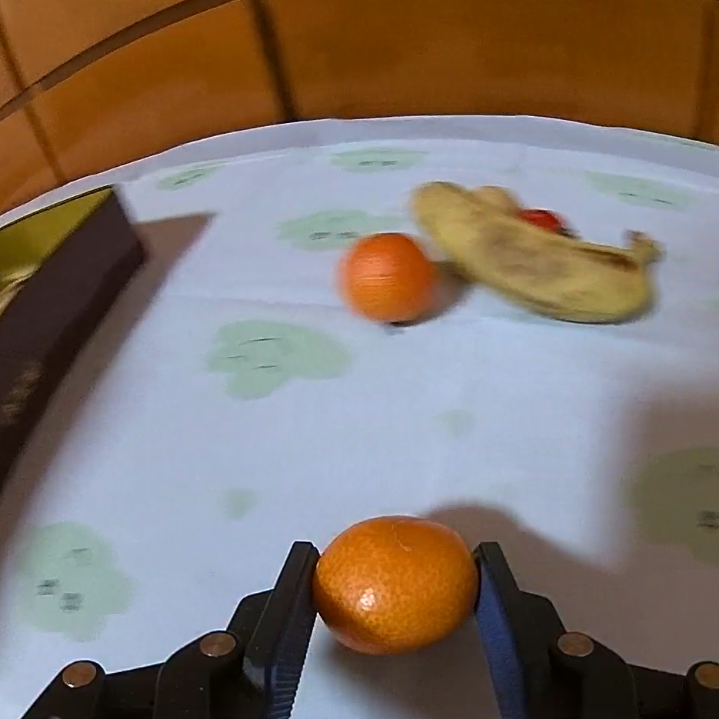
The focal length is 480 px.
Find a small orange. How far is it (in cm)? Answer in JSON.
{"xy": [394, 580], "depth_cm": 10.1}
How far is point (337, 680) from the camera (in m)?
0.116
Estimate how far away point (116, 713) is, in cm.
6.2
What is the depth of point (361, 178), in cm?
27.9
